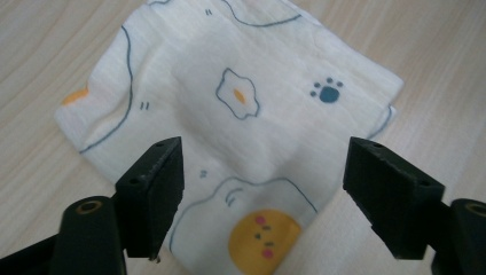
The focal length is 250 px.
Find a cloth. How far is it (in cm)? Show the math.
Pixel: (227, 73)
Edge pixels: (116, 35), (328, 201)
Size in pixels = sqrt((328 - 116)**2 + (201 - 35)**2) = 269 px
True size ~ 16.6 cm
Depth = focal length * true size / size in pixels = 250 * 16.6 / 269 = 15.4 cm
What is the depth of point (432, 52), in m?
0.158
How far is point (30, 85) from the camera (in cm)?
15.6
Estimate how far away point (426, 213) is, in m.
0.066
